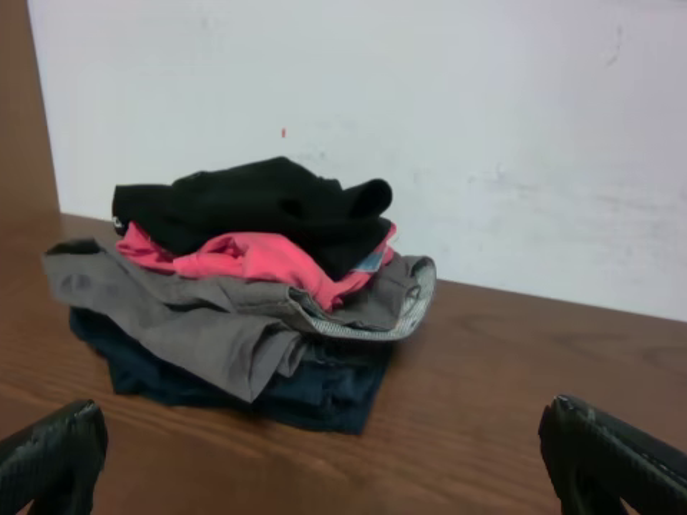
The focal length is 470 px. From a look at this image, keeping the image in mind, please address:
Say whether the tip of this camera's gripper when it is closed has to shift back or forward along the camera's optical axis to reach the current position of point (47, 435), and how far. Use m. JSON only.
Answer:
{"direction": "back", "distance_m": 0.022}

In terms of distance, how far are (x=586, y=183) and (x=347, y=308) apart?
35.9 centimetres

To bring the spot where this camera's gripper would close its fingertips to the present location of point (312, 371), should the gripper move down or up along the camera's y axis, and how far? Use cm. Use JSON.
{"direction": "down", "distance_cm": 4.7}

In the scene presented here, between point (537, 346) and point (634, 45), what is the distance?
0.34m

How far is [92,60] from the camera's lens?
0.61 metres

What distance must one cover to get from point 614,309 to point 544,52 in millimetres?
340

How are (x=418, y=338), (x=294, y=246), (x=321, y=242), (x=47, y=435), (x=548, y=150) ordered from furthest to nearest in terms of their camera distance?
(x=548, y=150)
(x=418, y=338)
(x=321, y=242)
(x=294, y=246)
(x=47, y=435)

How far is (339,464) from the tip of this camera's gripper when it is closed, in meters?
0.28

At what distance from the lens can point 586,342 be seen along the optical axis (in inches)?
21.17

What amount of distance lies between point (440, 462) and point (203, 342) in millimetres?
203

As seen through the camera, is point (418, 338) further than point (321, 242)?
Yes

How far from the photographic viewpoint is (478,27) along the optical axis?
20.46 inches

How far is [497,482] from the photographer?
34.7cm

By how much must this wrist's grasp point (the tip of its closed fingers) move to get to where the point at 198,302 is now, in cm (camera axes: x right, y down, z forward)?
(-9.7, -0.2, 22.6)

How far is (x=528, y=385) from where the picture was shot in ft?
1.49

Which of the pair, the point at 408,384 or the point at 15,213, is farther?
the point at 15,213

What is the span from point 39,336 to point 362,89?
17.45 inches

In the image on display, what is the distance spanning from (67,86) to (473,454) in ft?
2.21

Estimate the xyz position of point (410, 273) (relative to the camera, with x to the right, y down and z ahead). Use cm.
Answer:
(6.1, 1.5, 43.6)

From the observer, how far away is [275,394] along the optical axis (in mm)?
323

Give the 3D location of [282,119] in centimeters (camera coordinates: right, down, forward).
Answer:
(-7.9, -17.8, 59.7)

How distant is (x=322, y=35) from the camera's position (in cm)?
55.1

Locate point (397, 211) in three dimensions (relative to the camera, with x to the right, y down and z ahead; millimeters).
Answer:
(70, -61, 618)

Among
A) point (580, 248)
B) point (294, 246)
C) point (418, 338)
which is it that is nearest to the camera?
point (294, 246)

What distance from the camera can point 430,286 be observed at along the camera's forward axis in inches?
16.91

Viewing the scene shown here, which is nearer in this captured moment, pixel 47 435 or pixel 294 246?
pixel 47 435

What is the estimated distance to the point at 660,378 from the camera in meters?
0.49
